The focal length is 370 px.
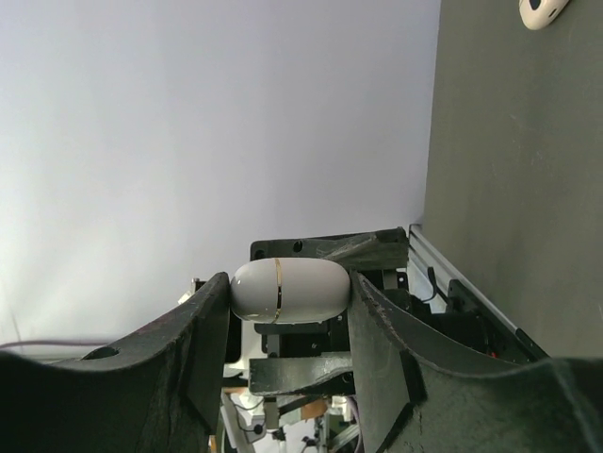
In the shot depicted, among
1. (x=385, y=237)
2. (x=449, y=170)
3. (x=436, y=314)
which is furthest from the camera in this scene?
(x=449, y=170)

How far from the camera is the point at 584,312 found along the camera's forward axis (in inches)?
12.24

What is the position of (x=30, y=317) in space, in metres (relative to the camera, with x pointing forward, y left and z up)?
(0.774, 0.575, -0.186)

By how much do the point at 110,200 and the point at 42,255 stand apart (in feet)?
0.621

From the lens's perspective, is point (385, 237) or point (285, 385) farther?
point (285, 385)

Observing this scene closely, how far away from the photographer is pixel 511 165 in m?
0.406

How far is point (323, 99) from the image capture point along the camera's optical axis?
25.64 inches

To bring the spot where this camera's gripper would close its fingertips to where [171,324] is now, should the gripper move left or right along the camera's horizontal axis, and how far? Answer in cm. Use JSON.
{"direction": "left", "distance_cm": 2.8}

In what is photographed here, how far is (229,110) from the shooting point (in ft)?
2.139

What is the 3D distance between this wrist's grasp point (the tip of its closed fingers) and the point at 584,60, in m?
0.322

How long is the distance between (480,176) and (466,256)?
116 millimetres

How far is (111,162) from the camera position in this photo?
2.209 feet

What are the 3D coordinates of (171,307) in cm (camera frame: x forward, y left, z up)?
(77.7, 27.5, -16.4)

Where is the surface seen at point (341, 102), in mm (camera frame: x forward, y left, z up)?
(654, -71, 225)

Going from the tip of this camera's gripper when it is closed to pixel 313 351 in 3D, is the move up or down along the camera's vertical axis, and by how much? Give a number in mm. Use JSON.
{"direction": "down", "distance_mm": 60}

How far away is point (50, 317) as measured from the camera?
776 mm

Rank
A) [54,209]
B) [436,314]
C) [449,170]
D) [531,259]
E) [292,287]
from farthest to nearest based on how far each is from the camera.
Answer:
[54,209], [449,170], [436,314], [531,259], [292,287]

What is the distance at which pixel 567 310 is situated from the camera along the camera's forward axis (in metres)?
0.330

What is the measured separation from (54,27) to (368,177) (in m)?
0.590

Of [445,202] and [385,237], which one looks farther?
[445,202]

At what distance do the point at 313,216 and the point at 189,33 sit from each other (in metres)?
0.383

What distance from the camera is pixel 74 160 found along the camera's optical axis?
669mm

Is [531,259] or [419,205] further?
[419,205]

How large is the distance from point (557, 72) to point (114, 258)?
0.756 meters

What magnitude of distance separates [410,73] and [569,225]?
0.417 meters

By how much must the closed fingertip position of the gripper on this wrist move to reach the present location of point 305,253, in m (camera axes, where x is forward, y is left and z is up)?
(0.067, -0.006, 0.006)

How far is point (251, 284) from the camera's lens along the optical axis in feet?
0.417
